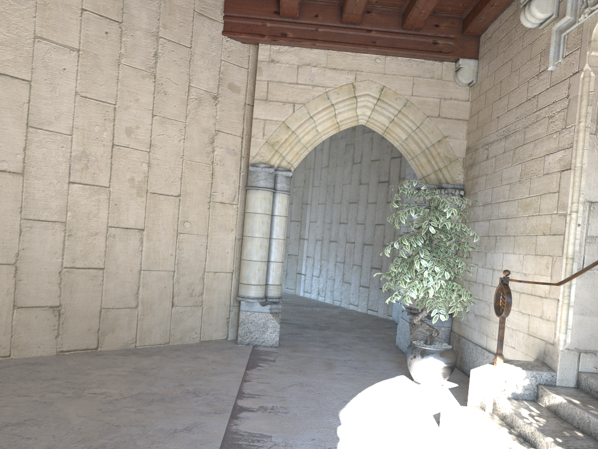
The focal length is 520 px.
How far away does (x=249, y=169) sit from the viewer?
5.01 metres

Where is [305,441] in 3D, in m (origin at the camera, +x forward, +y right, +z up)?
(2.73, 0.04, -1.02)

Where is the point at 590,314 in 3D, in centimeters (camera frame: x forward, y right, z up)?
(314, 177, -40)

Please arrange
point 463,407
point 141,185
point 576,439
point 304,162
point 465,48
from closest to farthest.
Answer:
point 576,439, point 463,407, point 141,185, point 465,48, point 304,162

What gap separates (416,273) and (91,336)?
266 centimetres

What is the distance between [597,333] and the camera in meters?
3.15

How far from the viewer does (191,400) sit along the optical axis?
3.24 m

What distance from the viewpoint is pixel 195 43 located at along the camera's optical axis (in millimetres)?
4721

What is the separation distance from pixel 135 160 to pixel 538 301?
332 centimetres

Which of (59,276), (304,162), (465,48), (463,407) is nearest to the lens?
(463,407)

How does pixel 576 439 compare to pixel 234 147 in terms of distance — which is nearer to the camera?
pixel 576 439

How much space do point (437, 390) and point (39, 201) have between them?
3.35 metres

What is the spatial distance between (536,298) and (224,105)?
3.25 m

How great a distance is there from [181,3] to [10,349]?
321cm

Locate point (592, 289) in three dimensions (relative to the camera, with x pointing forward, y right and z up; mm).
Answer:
(3140, 1781, -249)

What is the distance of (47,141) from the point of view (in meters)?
3.91

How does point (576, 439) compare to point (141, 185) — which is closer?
point (576, 439)

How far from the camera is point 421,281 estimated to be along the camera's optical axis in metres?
3.90

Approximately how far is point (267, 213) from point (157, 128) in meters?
1.29

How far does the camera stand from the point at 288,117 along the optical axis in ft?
16.6

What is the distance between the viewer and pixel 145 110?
4430 millimetres

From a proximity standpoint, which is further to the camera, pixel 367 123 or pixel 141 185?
pixel 367 123

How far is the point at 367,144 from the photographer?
8.52 meters
